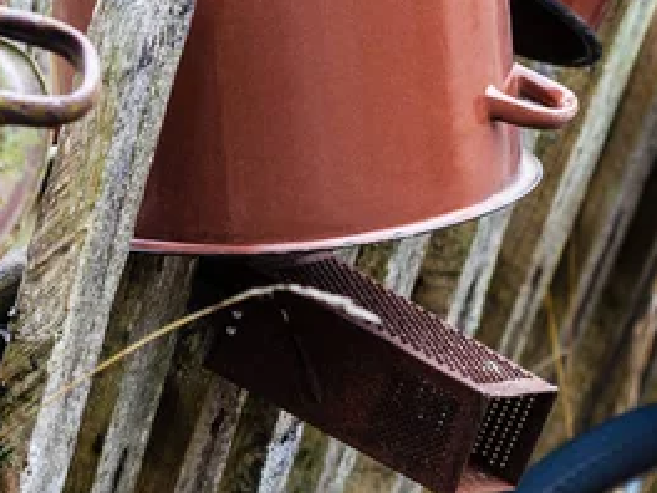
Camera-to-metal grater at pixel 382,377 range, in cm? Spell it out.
One hundred fifty-two centimetres
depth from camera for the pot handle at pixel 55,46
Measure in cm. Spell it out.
One hundred thirty-three centimetres
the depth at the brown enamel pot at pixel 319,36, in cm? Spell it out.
One hundred forty-three centimetres
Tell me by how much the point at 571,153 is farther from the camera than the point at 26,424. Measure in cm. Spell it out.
Fifty-six centimetres
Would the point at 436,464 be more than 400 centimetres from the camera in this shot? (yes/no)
No
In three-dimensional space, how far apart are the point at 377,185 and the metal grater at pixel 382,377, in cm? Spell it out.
Twelve centimetres
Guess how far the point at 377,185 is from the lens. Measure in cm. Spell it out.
One hundred forty-six centimetres
